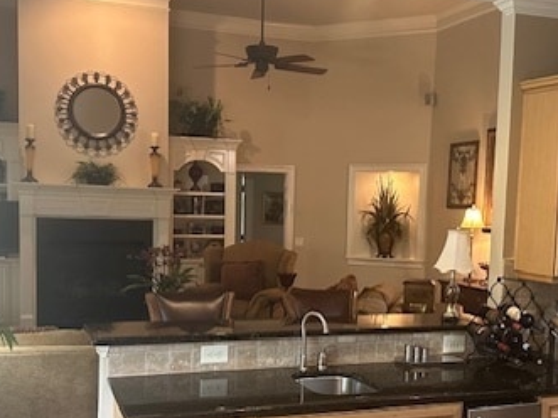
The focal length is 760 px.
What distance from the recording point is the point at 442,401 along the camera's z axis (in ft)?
9.95

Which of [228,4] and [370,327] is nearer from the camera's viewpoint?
[370,327]

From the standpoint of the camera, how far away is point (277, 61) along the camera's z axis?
24.9 feet

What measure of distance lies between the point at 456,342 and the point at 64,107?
5614mm

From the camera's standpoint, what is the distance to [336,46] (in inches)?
386

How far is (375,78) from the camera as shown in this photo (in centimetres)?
960

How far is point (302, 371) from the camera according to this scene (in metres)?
3.36

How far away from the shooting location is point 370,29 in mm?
9574

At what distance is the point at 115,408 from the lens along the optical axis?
3.15 meters

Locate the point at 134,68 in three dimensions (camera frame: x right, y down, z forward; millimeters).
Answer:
(-1543, -1488, 8318)

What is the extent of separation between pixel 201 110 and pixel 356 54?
213 centimetres

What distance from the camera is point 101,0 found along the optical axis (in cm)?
821

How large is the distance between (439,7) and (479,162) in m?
1.90

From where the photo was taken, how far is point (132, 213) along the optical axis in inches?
323

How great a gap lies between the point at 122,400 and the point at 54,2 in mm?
6205

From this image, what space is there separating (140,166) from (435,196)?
3374 millimetres

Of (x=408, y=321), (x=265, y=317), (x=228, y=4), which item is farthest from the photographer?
(x=228, y=4)

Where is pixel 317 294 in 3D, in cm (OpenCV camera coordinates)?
(24, 53, 473)

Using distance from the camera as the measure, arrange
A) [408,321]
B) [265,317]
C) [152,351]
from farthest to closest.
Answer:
[265,317] > [408,321] > [152,351]

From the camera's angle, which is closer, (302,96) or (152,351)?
(152,351)

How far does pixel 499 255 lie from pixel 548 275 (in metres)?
0.35

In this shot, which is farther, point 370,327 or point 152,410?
point 370,327

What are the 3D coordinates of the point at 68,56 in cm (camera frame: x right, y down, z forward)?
(-218, -157, 812)
